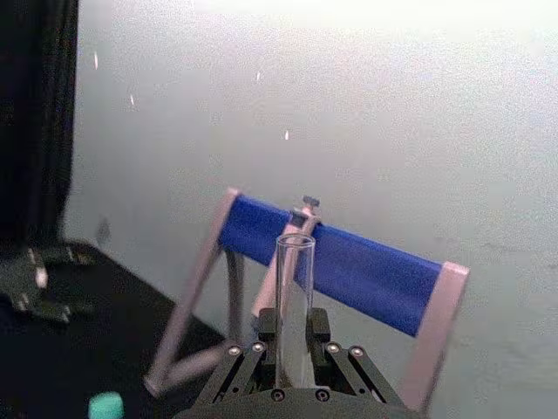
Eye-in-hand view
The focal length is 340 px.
How far into the scene is the point at (282, 135), counting from the camera? Answer: About 53.2 centimetres
The point at (320, 271) from the point at (493, 154), distance? Answer: About 22.8 centimetres
I need to know: is the point at (86, 87) nearer the camera than the point at (493, 154) is? (yes/no) Answer: No
Give me the range from the camera to the point at (191, 158). Answer: About 65.5 centimetres
Give me the depth of the point at (413, 68). Answer: About 41.6 centimetres
Where along the depth axis is the point at (132, 184), counting from the camera? Answer: About 77.0 centimetres
Report the depth value at the point at (320, 271). Answer: About 36.0 centimetres
